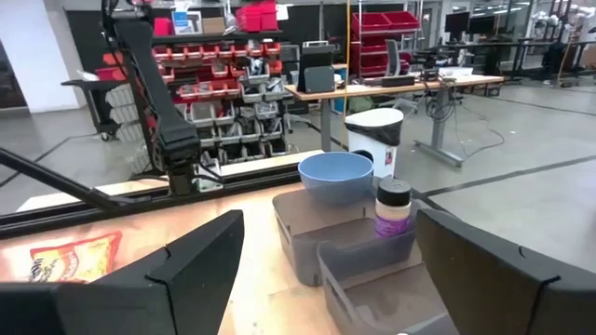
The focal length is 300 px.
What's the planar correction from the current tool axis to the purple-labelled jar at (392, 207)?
Move the gripper 114 mm to the right and 135 mm down.
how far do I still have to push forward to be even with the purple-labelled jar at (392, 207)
265 mm or so.
